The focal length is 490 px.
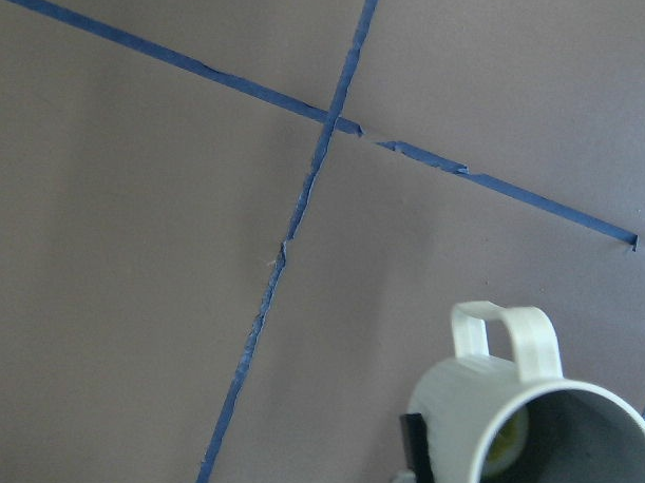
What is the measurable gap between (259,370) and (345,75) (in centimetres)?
25.6

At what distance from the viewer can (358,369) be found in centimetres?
43.3

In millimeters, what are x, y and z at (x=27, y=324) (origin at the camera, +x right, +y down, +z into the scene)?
(-234, 66, 388)

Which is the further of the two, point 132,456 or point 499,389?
point 132,456

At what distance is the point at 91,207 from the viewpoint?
38.3cm

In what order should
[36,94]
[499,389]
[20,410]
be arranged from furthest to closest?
[20,410] → [36,94] → [499,389]

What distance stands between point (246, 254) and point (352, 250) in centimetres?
8.9

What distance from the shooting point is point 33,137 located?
370mm

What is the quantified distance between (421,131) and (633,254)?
235mm

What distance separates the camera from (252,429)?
426mm

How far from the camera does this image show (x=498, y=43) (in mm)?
411

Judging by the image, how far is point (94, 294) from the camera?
1.286 ft

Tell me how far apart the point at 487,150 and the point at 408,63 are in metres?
0.100

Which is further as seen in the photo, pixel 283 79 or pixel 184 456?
pixel 184 456

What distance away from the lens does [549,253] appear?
44.3cm

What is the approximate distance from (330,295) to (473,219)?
14.1cm

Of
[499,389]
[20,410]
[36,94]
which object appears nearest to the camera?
[499,389]

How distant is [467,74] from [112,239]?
319mm

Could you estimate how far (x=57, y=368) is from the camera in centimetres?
39.6

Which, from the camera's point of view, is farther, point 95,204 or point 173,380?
point 173,380

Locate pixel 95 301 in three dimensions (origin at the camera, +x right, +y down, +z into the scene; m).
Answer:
(-0.182, 0.048, 0.393)

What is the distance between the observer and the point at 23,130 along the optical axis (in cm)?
36.9

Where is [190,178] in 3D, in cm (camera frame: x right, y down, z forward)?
(-10.5, -5.0, 39.0)
